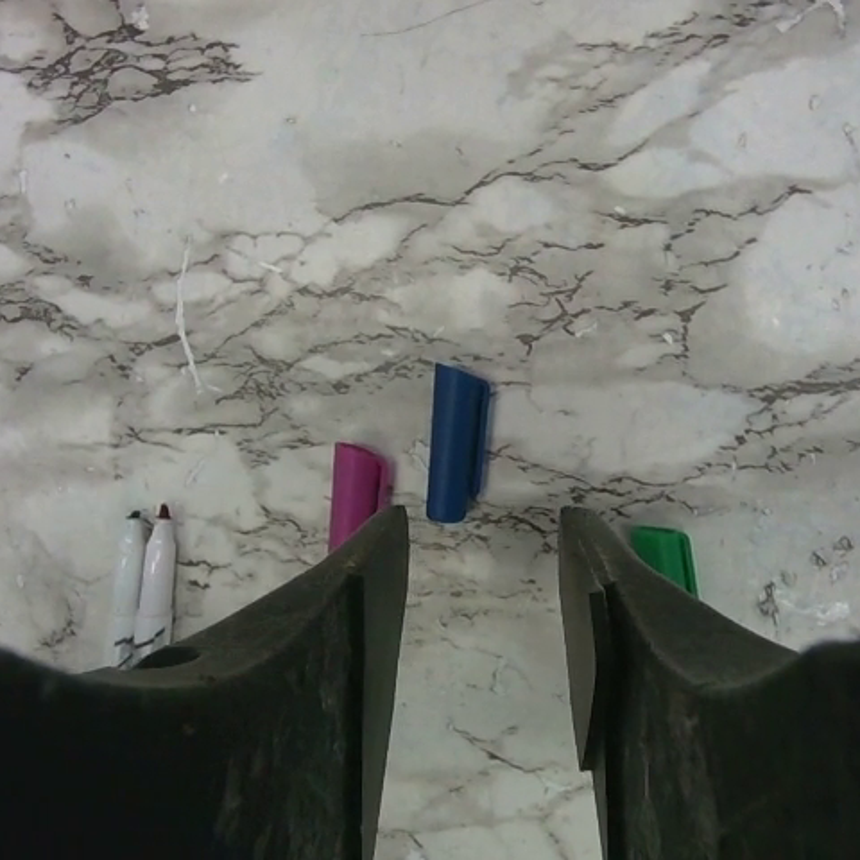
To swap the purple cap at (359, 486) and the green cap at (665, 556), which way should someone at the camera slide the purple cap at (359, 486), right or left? Right
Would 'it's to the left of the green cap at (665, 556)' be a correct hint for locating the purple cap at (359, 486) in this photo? Yes
